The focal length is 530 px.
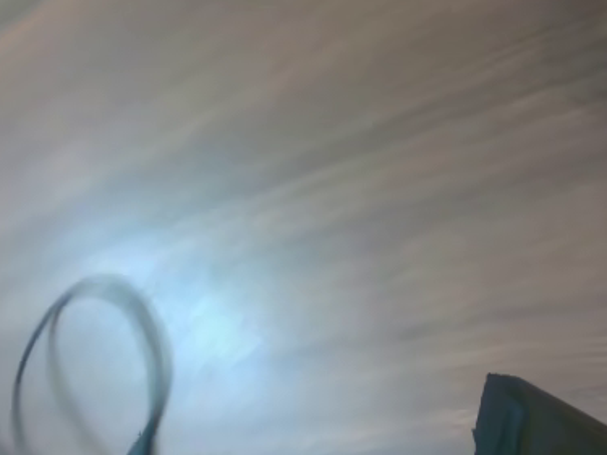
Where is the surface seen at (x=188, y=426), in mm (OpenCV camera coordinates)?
(-72, 123, 323)

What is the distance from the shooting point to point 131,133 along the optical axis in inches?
14.02

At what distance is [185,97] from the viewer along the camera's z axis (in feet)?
1.11

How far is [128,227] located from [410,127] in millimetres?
196

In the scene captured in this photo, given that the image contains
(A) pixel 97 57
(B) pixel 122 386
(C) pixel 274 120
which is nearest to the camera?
(C) pixel 274 120

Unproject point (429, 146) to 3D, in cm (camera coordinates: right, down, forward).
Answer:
(6.3, -4.2, 27.6)

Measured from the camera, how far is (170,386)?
0.33m

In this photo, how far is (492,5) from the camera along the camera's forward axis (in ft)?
0.88

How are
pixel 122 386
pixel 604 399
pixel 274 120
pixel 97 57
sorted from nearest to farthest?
pixel 604 399
pixel 274 120
pixel 122 386
pixel 97 57

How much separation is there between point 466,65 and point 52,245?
30.8cm

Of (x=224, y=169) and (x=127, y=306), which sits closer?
(x=224, y=169)

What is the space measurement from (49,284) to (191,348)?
0.14 m

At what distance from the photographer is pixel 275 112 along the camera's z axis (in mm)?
312

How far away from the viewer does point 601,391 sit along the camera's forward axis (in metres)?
0.24

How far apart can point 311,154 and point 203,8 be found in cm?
13.1

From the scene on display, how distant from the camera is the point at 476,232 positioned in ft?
0.87

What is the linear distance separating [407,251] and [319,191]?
0.06 meters

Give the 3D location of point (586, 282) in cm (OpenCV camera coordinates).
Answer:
(12.3, 2.4, 24.7)

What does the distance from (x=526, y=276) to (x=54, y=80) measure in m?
0.36

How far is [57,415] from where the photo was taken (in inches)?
14.46

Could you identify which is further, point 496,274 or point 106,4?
point 106,4

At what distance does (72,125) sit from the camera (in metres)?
0.38

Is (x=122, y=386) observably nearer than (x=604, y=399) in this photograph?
No
